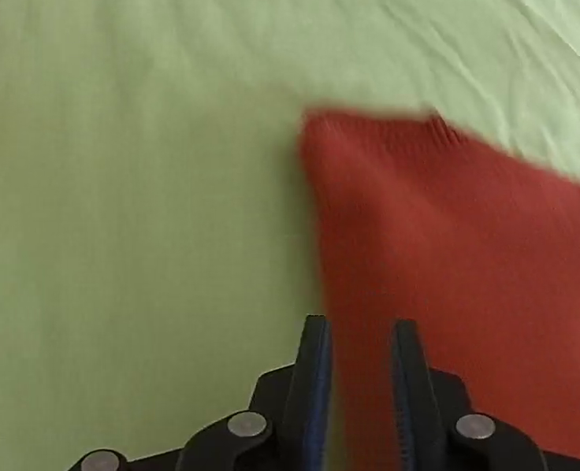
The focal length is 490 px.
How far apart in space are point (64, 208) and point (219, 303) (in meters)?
0.081

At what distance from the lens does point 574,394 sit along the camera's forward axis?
170mm

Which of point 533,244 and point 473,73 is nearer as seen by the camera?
point 533,244

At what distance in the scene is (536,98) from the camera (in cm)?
33.1

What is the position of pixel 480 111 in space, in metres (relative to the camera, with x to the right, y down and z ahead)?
(0.130, -0.085, 0.306)

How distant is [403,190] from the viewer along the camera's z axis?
0.697 feet

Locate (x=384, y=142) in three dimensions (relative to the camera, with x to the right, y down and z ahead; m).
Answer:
(0.045, -0.045, 0.228)

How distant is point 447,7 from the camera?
331mm

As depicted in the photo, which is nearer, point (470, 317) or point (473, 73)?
point (470, 317)

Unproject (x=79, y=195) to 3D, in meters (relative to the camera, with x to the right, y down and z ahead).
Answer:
(-0.094, -0.016, 0.201)

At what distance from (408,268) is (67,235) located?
0.143 m

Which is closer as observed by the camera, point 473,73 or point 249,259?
point 249,259

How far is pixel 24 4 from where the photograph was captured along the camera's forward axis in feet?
0.803

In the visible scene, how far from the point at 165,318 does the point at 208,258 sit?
0.106 feet

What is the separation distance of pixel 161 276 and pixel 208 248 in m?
0.024

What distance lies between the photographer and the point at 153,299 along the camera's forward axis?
0.615ft

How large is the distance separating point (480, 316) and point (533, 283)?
0.126 ft

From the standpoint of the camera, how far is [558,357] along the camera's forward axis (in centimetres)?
17.9

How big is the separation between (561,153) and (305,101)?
0.657 ft

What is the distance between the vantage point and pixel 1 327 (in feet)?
0.545

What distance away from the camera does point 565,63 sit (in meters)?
0.351
